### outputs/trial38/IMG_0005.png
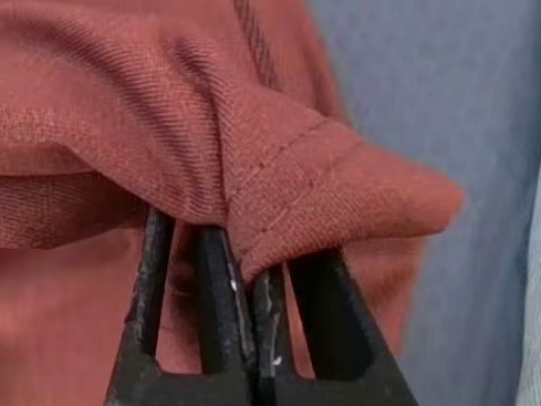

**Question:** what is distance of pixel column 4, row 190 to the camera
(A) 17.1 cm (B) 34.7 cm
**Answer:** (A)

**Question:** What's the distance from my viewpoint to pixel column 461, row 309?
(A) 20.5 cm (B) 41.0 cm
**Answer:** (A)

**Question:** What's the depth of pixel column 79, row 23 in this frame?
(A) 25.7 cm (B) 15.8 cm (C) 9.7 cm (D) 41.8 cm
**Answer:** (B)

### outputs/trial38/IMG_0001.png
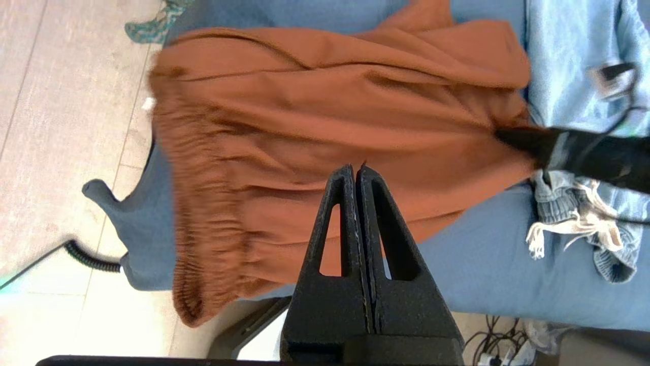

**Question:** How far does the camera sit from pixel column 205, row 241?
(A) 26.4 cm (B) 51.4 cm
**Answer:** (A)

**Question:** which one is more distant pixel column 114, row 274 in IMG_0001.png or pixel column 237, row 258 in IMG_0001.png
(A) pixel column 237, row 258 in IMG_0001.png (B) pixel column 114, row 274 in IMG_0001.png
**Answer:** (B)

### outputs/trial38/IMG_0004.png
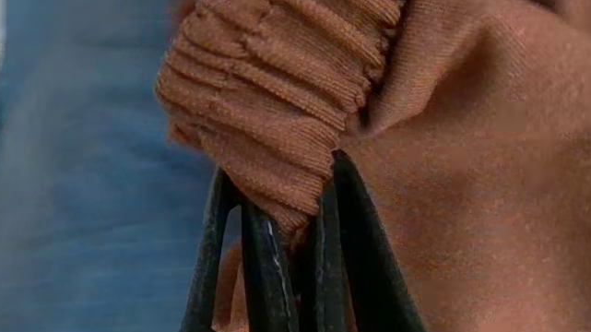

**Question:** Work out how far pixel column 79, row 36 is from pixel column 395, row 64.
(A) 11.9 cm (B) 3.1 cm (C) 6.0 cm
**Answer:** (A)

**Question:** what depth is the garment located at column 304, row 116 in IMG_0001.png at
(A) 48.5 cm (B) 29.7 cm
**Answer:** (B)

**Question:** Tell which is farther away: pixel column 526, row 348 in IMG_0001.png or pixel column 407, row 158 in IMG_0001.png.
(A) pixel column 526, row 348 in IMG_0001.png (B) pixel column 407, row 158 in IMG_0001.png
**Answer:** (A)

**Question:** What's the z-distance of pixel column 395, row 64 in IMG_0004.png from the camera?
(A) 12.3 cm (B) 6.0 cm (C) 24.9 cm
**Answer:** (A)

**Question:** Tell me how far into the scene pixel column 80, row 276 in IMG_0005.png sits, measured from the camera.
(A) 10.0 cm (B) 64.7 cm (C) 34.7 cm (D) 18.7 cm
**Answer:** (D)

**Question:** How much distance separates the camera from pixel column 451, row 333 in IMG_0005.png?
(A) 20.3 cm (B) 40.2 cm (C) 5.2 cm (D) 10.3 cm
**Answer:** (A)

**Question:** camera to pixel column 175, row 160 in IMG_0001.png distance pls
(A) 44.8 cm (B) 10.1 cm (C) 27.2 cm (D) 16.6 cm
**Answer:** (C)

